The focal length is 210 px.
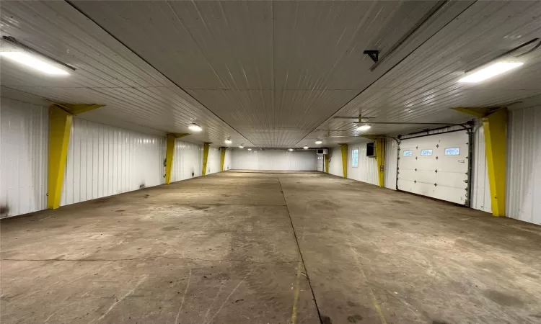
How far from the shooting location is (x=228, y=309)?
2199 millimetres

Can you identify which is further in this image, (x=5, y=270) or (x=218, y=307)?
(x=5, y=270)

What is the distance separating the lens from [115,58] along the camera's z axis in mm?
3461

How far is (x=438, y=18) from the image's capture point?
2410 millimetres

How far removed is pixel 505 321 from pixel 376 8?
11.3 ft

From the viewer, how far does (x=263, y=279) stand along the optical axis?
278 centimetres

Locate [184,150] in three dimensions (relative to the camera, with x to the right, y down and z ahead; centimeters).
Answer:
(-666, -86, 1639)

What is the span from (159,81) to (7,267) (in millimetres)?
3743

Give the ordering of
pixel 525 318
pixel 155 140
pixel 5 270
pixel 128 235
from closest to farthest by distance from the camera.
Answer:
pixel 525 318 < pixel 5 270 < pixel 128 235 < pixel 155 140

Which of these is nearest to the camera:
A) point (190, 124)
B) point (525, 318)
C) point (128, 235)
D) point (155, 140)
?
point (525, 318)

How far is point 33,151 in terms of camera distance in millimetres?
5965

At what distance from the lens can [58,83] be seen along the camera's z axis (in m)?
4.52

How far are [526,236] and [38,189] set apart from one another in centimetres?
1236

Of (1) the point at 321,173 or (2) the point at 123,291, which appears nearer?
(2) the point at 123,291

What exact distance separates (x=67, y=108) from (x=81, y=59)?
4.09m

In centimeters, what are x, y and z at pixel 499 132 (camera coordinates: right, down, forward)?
(682, -87, 632)

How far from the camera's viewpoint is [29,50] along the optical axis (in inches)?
122

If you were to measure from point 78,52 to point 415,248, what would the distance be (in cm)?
651

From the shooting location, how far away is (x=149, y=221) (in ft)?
17.4

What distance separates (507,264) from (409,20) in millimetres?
3909

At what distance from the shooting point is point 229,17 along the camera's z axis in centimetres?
246

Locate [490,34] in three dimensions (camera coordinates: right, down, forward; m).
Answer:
(2.78, -1.61, 2.68)

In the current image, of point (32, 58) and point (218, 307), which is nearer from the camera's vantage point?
point (218, 307)
